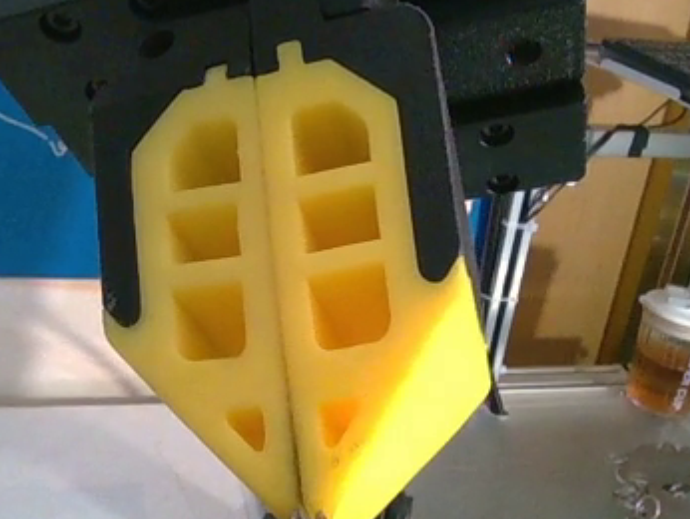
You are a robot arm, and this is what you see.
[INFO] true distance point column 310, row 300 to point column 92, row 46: 0.06 metres
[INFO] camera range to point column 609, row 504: 0.73 metres
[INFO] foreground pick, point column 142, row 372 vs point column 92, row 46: Point column 142, row 372
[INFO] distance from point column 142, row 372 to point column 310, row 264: 0.03 metres
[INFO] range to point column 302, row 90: 0.11 metres
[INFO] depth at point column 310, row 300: 0.10 metres
